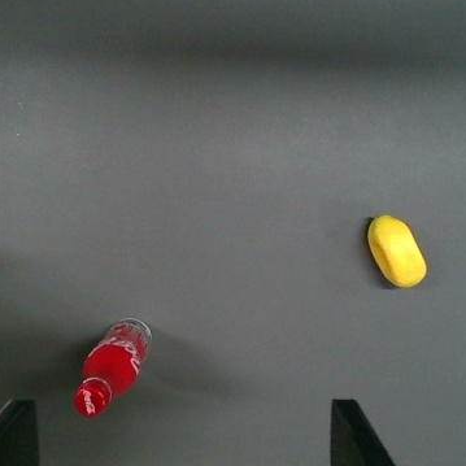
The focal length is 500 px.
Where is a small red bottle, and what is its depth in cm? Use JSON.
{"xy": [113, 364], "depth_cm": 47.5}
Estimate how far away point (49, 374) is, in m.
0.614
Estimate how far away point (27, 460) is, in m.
0.138
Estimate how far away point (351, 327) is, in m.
0.604
